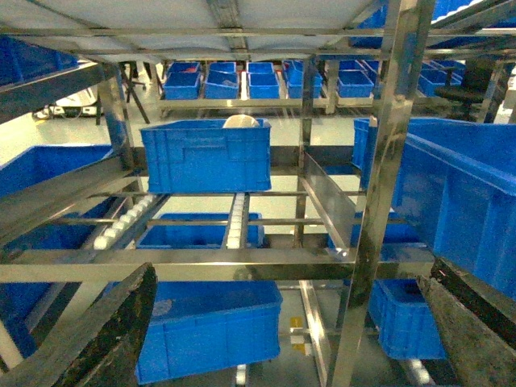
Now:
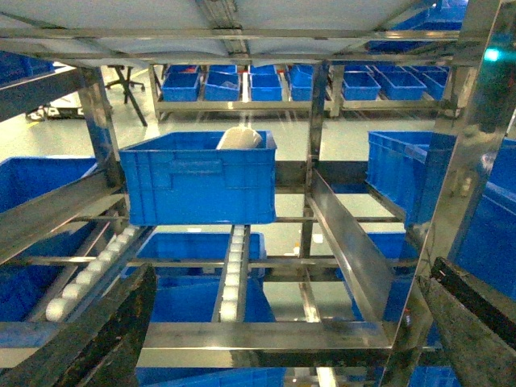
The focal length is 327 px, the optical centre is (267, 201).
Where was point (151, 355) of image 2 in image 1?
[176, 271]
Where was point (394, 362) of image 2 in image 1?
[358, 275]
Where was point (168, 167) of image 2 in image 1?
[181, 142]
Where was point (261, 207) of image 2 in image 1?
[259, 177]
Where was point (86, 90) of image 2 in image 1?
[106, 84]
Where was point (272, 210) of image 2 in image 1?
[268, 180]
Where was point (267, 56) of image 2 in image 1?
[263, 51]
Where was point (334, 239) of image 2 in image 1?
[321, 206]
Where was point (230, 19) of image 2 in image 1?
[233, 20]
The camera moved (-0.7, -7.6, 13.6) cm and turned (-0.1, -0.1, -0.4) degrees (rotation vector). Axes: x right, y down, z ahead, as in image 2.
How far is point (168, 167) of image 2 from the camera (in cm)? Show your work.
In image 1: (181, 142)
Lens distortion: small
With the camera's turn undone = (181, 142) rotated by (0.1, 0.1, 0.4) degrees = (182, 141)
Shift in y = 141 − 167 = -26 px
Pixels from centre = 141 − 201 = -60 px
Depth = (focal length × move down − pixels from centre × move ahead) ÷ shift = (327 × (-7.6) − (-60) × 13.6) ÷ (-26) = (-2485.2 − (-816)) ÷ (-26) = -1669.2 ÷ (-26) = 64.2 cm
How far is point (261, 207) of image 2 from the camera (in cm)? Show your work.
In image 1: (259, 177)
Lens distortion: small
With the camera's turn undone = (259, 177) rotated by (0.1, 0.1, 0.4) degrees = (260, 176)
Shift in y = 176 − 207 = -31 px
Pixels from centre = 176 − 201 = -25 px
Depth = (focal length × move down − pixels from centre × move ahead) ÷ shift = (327 × (-7.6) − (-25) × 13.6) ÷ (-31) = (-2485.2 − (-340)) ÷ (-31) = -2145.2 ÷ (-31) = 69.2 cm
